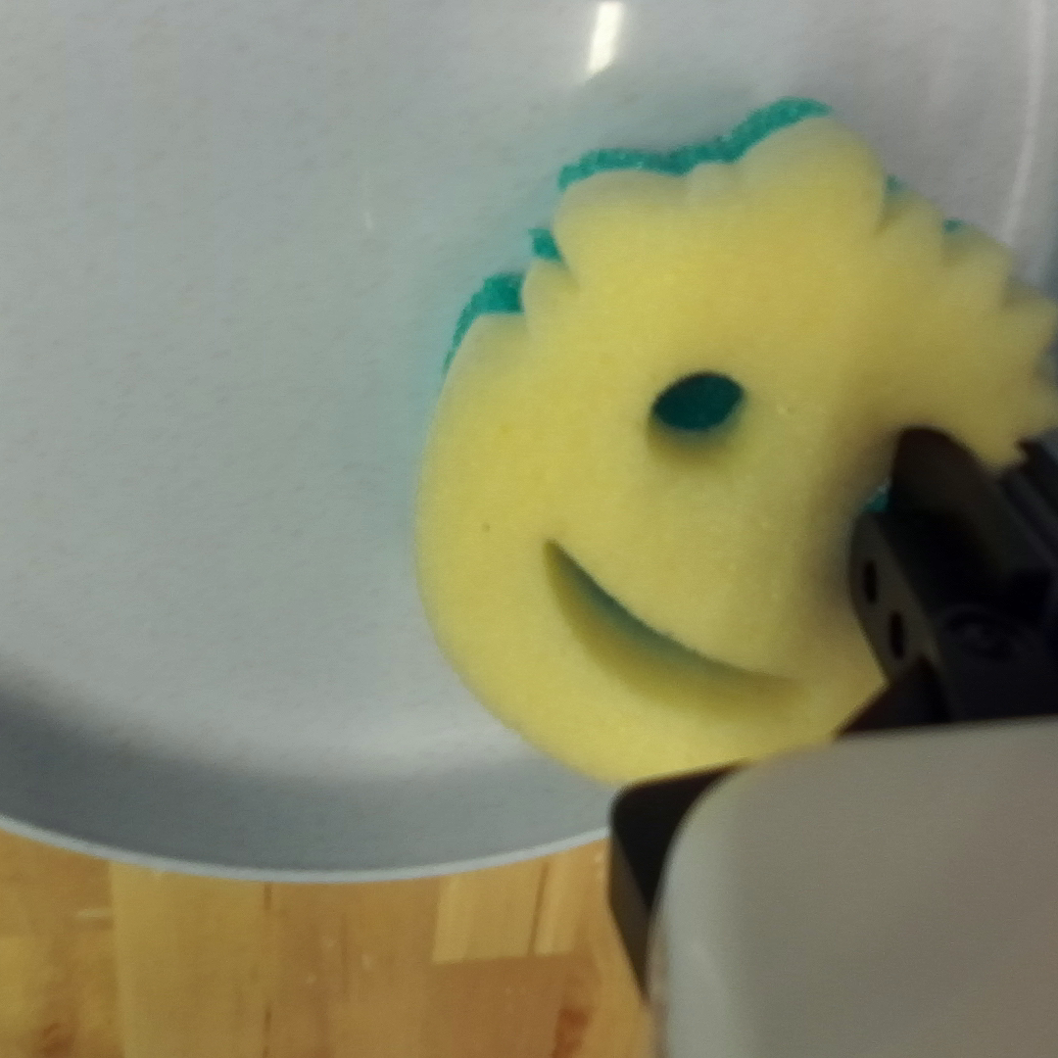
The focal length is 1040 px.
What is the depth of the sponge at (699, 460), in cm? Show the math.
True size ≈ 9.7 cm
Edges: (509, 726), (896, 186)
Size in the image = √((896 − 509)² + (726 − 186)²) = 664 px
Depth = focal length × true size ÷ size in the image = 1040 × 9.7 ÷ 664 = 15.2 cm
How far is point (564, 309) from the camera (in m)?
0.14
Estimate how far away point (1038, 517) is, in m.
0.13
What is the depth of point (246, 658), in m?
0.20
